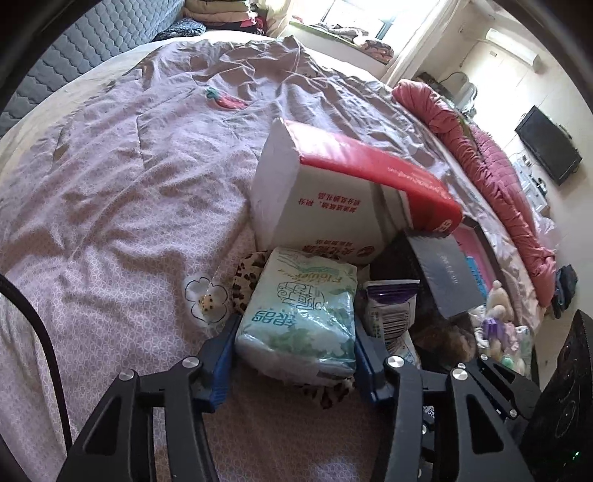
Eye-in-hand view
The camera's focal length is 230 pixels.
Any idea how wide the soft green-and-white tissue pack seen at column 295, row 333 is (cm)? Approximately 5 cm.
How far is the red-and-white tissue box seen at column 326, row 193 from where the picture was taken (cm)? Approximately 12 cm.
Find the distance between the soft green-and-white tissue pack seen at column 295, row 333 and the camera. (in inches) Approximately 4 in.
